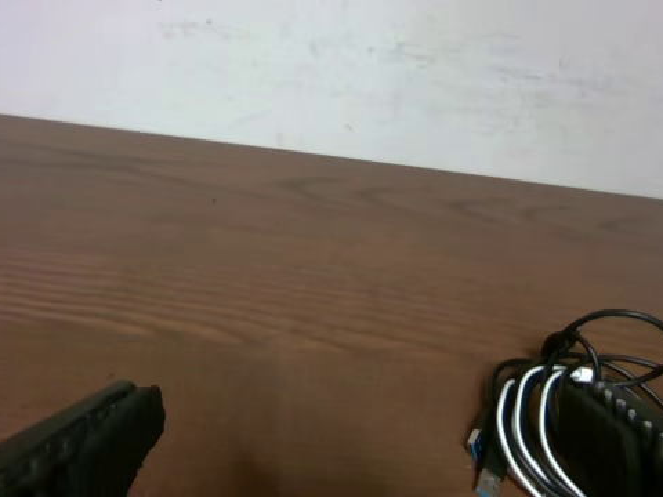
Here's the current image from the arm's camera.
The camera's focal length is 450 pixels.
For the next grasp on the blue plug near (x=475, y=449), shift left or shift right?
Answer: Right
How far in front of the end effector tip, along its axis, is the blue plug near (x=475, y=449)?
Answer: 12.0cm
